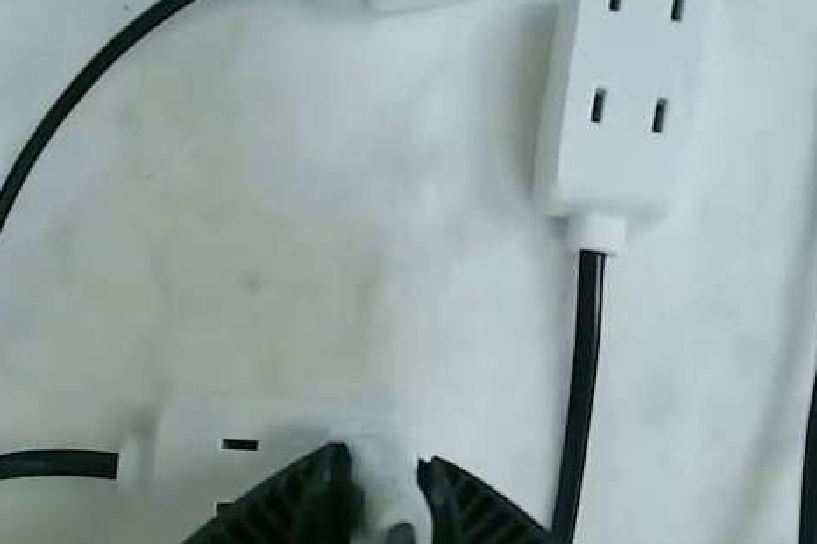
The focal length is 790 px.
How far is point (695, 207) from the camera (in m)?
0.167
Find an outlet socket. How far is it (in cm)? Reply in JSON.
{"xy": [626, 93], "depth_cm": 15.0}
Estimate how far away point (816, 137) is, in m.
0.167
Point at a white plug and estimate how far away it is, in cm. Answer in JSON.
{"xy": [193, 453], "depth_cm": 15.2}
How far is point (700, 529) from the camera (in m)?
0.164
